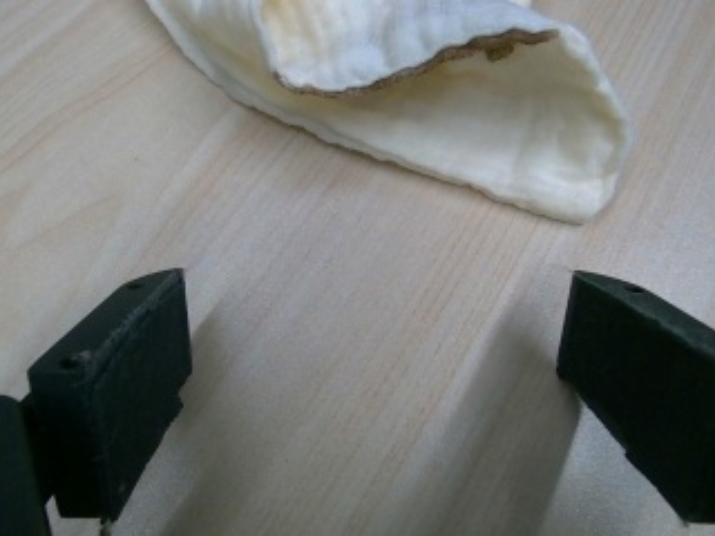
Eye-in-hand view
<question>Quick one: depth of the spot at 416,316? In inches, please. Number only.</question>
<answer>4.3</answer>
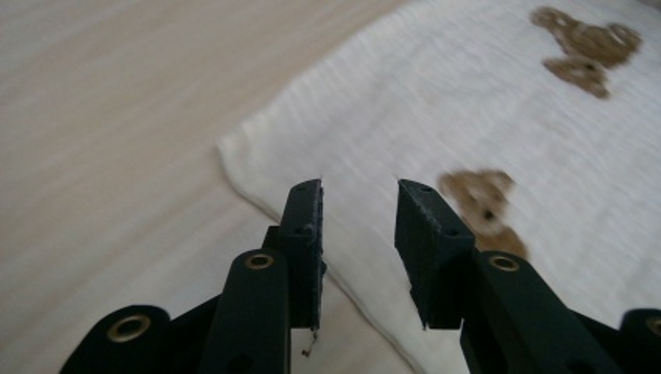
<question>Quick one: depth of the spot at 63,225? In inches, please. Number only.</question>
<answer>6.0</answer>
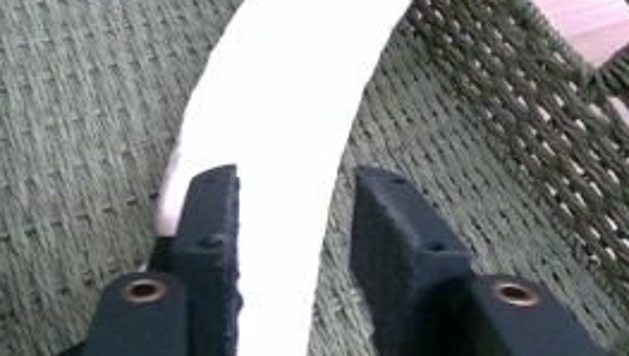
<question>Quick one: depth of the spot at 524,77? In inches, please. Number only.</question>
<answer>10.4</answer>
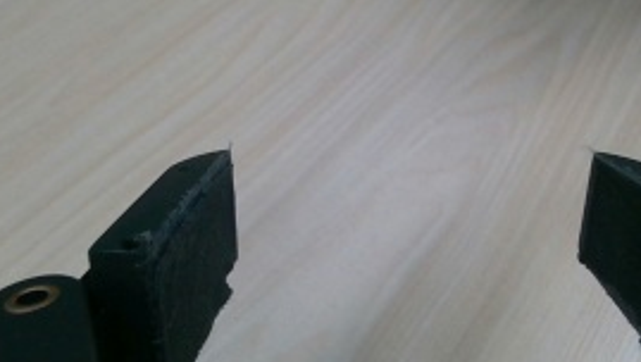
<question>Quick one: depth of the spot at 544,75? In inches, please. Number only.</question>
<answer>10.0</answer>
